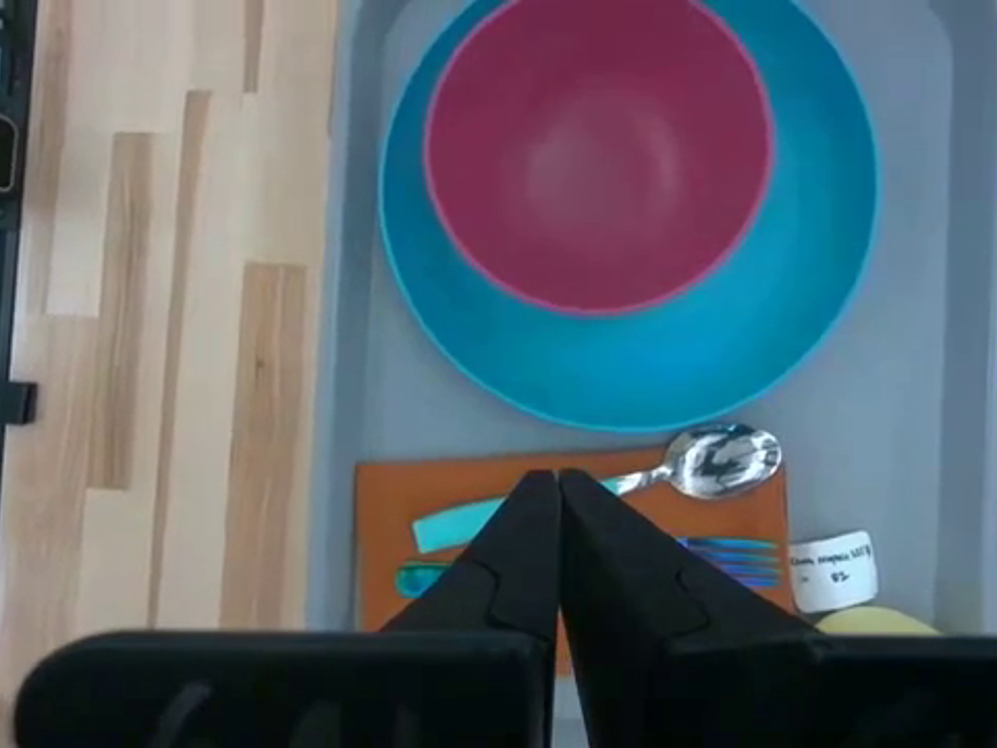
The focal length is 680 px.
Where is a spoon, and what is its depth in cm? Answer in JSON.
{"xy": [713, 460], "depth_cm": 35.0}
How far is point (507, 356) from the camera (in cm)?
36.5
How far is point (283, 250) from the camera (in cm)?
38.8
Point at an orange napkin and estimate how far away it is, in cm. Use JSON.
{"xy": [397, 520], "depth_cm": 37.2}
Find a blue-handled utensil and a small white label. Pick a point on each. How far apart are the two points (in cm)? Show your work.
Blue-handled utensil: at (738, 553), depth ≈ 35.3 cm
Small white label: at (831, 564), depth ≈ 35.5 cm
Gap in the image plane ≈ 5.1 cm
Depth gap = 35.5 - 35.3 = 0.2 cm
Straight-line distance = √(gap in the image plane² + depth gap²) = √(5.1² + 0.2²) = 5.1 cm
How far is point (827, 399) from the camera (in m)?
0.366
